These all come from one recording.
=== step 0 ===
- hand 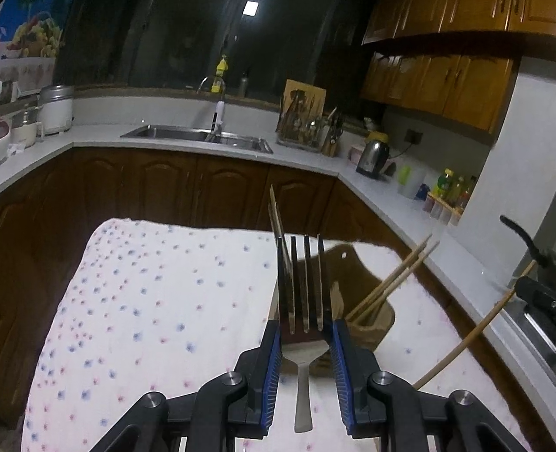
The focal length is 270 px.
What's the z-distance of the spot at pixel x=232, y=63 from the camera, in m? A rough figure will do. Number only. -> 1.7
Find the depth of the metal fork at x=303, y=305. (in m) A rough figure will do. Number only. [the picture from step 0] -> 0.1
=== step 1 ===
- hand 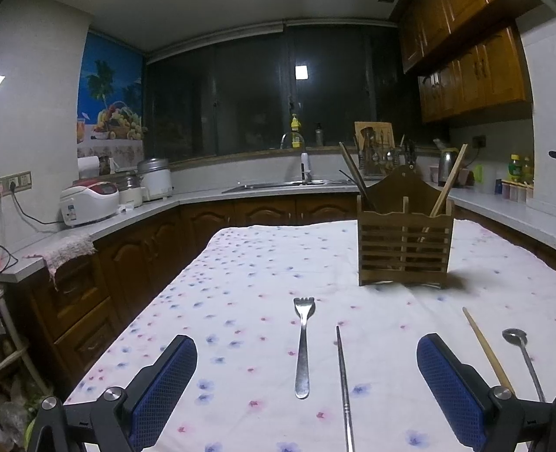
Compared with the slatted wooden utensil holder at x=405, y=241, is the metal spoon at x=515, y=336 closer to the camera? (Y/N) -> Y
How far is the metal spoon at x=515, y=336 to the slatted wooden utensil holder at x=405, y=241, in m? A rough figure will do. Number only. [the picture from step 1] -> 0.2
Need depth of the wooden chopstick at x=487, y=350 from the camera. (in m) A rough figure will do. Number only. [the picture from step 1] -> 0.2
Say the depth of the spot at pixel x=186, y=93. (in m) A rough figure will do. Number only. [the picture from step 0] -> 1.6
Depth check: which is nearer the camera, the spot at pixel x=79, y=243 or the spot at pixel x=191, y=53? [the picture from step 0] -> spot at pixel x=79, y=243
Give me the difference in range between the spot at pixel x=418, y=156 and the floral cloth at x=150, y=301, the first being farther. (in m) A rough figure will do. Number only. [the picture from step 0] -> 1.1
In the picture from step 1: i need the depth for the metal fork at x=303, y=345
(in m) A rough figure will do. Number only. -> 0.3
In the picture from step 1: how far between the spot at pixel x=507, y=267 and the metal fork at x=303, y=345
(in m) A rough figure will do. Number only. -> 0.4
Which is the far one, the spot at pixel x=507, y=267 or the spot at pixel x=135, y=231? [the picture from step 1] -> spot at pixel x=135, y=231
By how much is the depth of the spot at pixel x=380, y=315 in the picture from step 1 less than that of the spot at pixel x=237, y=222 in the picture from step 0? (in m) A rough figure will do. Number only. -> 1.1
